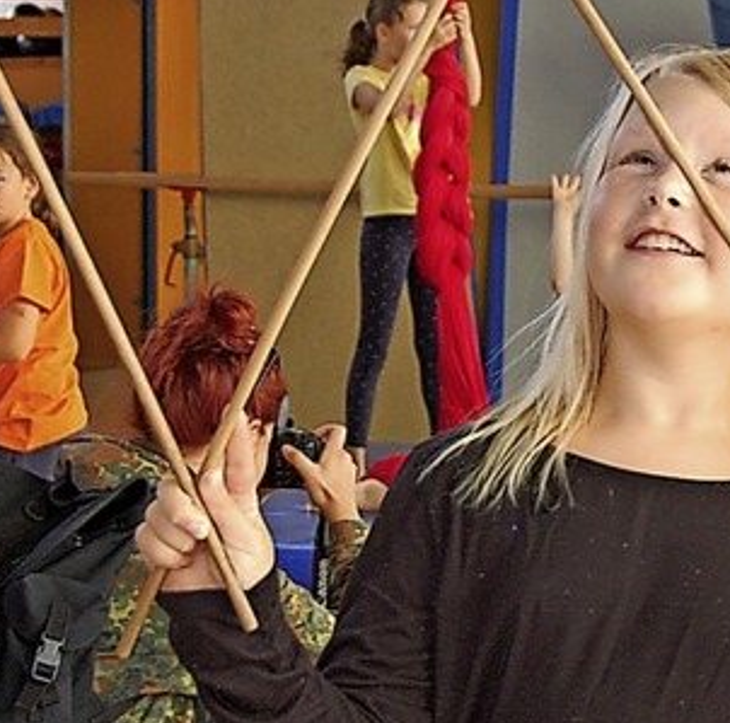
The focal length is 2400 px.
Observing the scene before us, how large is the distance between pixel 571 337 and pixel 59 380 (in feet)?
8.44

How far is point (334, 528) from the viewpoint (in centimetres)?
235

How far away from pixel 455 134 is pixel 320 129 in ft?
9.31

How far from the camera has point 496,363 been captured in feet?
19.0

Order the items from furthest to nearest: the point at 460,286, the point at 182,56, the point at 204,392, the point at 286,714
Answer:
the point at 182,56 > the point at 460,286 > the point at 204,392 > the point at 286,714

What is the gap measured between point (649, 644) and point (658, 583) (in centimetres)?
4

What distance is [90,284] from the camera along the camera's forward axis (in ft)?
3.64

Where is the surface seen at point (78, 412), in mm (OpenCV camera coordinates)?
(-487, 86, 4146)

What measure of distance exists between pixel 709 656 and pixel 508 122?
14.7ft

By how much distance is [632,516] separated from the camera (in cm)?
147

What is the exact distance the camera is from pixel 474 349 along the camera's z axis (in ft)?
12.2

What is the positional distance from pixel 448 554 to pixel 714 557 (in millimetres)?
163

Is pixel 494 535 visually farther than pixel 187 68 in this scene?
No

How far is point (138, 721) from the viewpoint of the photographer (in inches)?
93.6

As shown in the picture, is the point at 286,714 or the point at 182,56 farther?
the point at 182,56

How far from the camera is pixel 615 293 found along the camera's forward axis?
4.80 ft

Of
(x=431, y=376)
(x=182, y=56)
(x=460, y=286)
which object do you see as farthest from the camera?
(x=182, y=56)

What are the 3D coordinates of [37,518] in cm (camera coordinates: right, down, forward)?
(-32, 15, 237)

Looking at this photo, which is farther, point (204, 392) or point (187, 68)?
point (187, 68)

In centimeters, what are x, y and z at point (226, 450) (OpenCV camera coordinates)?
(-7, 5, 127)

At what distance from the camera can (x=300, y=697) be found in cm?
138

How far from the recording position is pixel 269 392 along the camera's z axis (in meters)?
2.46

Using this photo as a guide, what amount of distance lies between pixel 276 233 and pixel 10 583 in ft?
13.8
